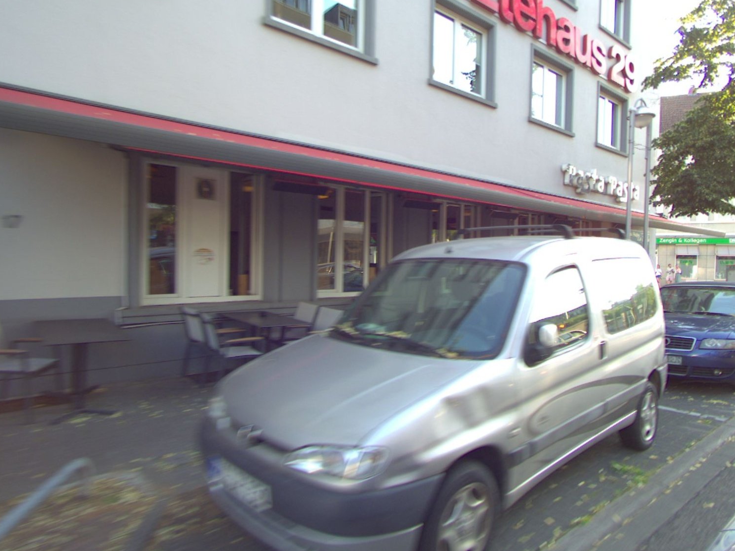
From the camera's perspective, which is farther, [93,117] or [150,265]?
[150,265]

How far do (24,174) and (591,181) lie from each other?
484 inches

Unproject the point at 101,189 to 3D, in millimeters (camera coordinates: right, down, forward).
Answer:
(-2995, -937, 5439)

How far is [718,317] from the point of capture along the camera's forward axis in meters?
6.41

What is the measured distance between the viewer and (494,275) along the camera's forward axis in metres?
3.64

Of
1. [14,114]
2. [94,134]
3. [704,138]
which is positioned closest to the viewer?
[14,114]

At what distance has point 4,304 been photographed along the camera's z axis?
16.1 ft

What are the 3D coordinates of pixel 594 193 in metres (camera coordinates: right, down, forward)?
(6.10, -2.12, 13.19)

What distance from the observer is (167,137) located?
3.99 meters

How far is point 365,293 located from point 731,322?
209 inches

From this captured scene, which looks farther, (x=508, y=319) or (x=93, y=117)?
(x=508, y=319)

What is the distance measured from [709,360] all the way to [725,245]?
37480 millimetres

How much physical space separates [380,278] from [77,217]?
3.69 meters

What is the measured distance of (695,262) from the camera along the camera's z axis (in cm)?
3720

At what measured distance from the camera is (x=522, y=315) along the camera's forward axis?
3.38 metres

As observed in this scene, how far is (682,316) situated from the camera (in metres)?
6.69

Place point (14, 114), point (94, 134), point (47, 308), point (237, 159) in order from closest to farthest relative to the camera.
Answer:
point (14, 114) → point (94, 134) → point (237, 159) → point (47, 308)

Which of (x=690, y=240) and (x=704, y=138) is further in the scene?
(x=690, y=240)

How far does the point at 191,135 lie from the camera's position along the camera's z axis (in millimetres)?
4134

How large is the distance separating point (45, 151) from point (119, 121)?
1984 millimetres

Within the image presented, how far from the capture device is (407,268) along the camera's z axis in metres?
3.57

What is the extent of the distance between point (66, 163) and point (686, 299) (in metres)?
8.42

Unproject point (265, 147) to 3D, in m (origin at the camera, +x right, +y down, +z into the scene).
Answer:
(-0.96, -1.16, 4.57)
